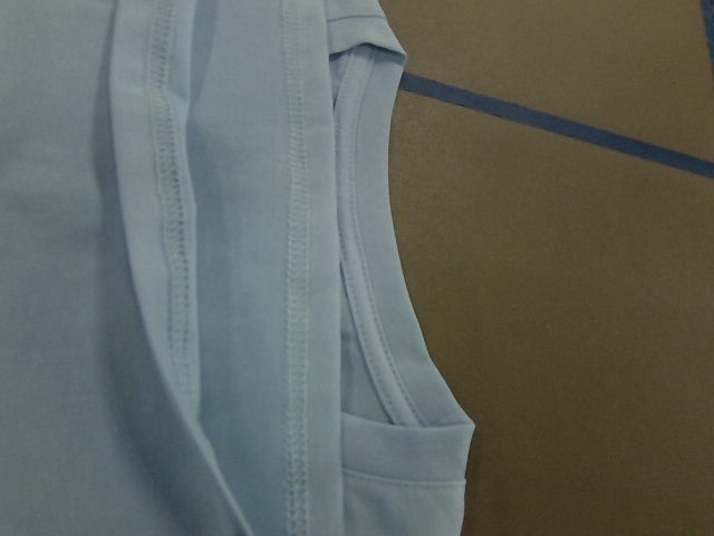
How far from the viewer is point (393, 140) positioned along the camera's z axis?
0.724 feet

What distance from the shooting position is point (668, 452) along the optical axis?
20.4cm

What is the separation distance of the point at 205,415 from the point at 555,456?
126 mm

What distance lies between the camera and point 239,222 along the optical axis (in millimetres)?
188

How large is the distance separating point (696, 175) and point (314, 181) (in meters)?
0.200

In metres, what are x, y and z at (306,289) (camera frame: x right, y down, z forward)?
(-0.019, 0.008, 0.186)

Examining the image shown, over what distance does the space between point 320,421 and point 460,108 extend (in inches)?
5.97

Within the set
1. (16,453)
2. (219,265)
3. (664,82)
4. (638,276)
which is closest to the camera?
(16,453)

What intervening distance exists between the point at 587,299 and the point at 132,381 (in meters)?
0.178

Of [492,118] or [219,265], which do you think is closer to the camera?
[219,265]

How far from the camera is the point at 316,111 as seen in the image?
213 mm

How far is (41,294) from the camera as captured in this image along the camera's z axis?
16.3 cm

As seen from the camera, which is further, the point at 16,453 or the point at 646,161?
the point at 646,161

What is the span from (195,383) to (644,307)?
0.188 meters

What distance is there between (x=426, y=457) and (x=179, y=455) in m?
0.080

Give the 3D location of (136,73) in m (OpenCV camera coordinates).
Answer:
(-0.085, -0.074, 0.197)

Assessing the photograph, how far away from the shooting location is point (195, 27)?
0.213 metres

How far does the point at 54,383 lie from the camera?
6.11 inches

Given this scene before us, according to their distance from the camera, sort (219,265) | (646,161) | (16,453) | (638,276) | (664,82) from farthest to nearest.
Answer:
(664,82) → (646,161) → (638,276) → (219,265) → (16,453)

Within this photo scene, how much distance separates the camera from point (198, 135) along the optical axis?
0.642ft

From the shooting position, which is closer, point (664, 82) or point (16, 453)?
point (16, 453)

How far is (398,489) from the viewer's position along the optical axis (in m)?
0.171

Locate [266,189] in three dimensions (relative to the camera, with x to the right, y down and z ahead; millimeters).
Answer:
(-35, -29, 195)
